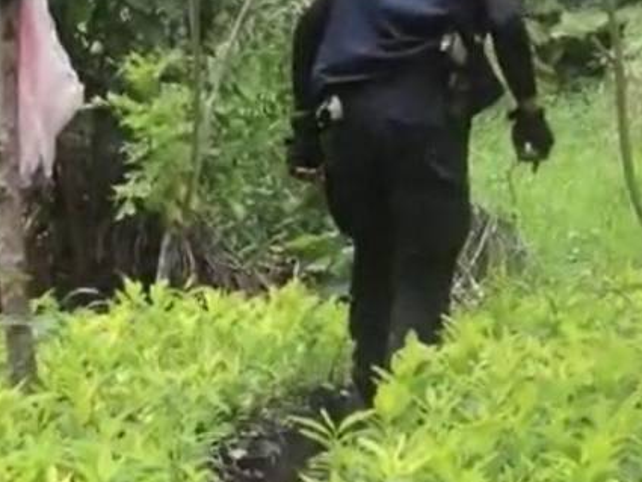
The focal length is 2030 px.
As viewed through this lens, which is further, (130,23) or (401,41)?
(130,23)

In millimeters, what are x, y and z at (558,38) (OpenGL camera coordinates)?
(2290, 1955, -19581)

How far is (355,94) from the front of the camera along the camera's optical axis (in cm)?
598

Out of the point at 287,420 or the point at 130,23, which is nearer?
the point at 287,420

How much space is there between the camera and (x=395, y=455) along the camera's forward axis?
3519 mm

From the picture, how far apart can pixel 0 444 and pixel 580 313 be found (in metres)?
2.81

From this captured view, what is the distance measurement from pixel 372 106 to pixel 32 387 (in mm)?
1558

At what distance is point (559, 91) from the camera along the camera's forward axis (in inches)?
787

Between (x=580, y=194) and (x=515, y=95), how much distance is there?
9.66m

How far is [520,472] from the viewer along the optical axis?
3.63 metres

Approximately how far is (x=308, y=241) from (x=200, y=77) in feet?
7.07

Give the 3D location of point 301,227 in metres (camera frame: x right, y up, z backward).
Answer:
(-0.10, 0.07, -10.43)

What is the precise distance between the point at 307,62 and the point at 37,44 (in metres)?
1.30

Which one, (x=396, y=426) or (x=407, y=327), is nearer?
(x=396, y=426)

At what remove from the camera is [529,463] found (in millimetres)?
3671

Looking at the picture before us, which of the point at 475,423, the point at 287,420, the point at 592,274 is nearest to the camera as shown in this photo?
the point at 475,423

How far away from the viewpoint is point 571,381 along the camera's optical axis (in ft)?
14.8

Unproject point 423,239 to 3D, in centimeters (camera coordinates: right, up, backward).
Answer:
(30, 0, -596)

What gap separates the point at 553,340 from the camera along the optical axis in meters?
5.69

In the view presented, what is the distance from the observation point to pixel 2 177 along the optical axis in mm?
4955

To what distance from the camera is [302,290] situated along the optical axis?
24.7 ft

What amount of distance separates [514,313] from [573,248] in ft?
23.5

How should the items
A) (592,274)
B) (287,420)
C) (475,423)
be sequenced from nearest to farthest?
1. (475,423)
2. (287,420)
3. (592,274)
